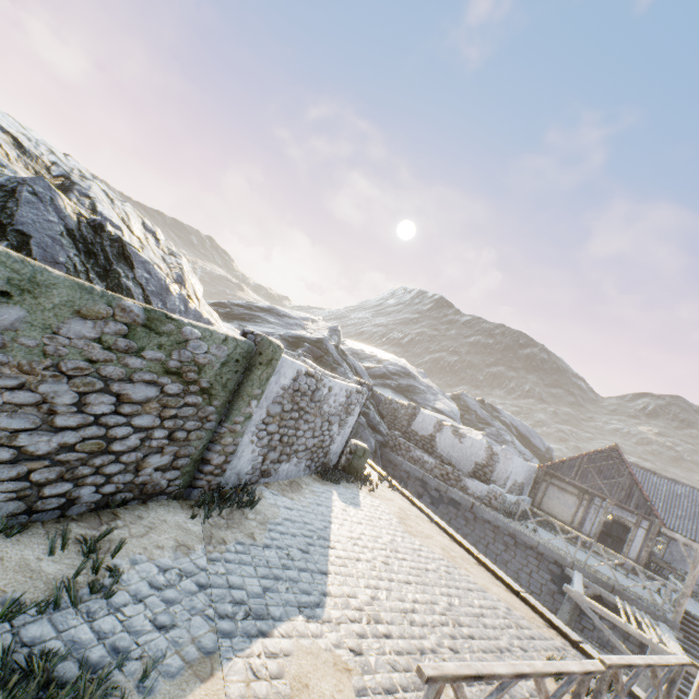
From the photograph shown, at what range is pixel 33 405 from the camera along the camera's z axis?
12.5 feet

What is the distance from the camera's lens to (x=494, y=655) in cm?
588

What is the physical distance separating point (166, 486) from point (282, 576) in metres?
2.40

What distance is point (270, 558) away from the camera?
5.68 m

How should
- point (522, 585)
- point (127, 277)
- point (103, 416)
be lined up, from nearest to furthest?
point (103, 416), point (127, 277), point (522, 585)

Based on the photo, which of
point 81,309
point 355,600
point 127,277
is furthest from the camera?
point 127,277

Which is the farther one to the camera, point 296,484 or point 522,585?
point 522,585

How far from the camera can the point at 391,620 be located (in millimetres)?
5539

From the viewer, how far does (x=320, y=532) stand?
7.31 metres

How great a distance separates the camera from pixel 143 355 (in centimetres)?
469

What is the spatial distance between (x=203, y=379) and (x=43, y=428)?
2082mm

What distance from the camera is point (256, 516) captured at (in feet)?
22.2

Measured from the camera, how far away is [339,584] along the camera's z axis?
5832 mm

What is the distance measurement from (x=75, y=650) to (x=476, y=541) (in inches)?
706

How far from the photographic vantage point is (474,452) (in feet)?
64.7

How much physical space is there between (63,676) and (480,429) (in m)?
39.8

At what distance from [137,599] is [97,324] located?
3126 millimetres

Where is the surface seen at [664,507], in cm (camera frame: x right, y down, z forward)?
(2014, 1009, 2234)

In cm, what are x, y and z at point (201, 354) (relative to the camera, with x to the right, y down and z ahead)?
(-232, 8, 547)

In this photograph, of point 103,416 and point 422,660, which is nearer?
point 103,416

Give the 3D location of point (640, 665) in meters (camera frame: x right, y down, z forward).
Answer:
(4.25, 4.62, 5.11)

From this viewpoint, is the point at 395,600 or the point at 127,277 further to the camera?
the point at 127,277

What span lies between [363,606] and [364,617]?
0.80 ft
